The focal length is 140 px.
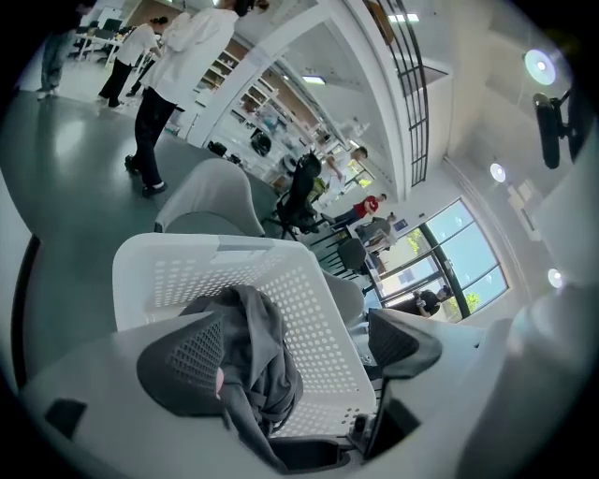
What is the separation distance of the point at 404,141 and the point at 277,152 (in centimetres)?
266.2

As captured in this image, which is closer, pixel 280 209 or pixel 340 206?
pixel 280 209

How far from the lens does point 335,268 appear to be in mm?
2868

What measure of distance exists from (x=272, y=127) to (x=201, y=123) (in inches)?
38.26

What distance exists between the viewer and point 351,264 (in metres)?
2.028

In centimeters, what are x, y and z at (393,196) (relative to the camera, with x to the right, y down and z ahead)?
(336.9, -156.2, 440.6)

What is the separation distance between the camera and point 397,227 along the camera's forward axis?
424.0cm

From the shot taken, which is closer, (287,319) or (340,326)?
(340,326)

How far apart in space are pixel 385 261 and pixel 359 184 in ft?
10.224

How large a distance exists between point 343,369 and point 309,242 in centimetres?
245.5

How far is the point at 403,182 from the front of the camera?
344.6 cm

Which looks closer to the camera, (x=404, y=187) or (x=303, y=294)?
(x=303, y=294)

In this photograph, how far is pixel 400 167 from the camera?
291.9 centimetres

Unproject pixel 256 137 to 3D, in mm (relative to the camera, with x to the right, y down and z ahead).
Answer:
(-709, -1731, 2034)

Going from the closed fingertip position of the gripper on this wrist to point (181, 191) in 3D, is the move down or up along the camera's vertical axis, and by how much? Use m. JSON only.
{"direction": "up", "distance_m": 0.244}

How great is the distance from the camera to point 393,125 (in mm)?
1936

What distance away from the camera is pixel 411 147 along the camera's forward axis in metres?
2.611

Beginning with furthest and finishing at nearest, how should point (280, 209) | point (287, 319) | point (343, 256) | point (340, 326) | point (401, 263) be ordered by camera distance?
1. point (401, 263)
2. point (343, 256)
3. point (280, 209)
4. point (287, 319)
5. point (340, 326)

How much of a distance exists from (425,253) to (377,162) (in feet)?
11.748

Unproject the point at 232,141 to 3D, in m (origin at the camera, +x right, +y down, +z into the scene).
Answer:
(-1.087, -1.623, 1.924)

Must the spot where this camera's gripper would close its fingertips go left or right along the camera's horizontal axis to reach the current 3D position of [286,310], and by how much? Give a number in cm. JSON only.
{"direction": "left", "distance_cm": 3.4}

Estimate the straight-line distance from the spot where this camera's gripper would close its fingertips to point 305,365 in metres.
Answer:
0.263

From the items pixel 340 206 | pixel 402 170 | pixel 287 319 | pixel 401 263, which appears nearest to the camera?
pixel 287 319

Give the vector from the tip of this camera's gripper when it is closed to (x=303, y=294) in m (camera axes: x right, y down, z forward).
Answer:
(0.001, 0.051, 0.156)

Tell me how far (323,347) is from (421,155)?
503.0 centimetres

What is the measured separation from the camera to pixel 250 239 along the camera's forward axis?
17.1 centimetres

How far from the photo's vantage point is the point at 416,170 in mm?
3365
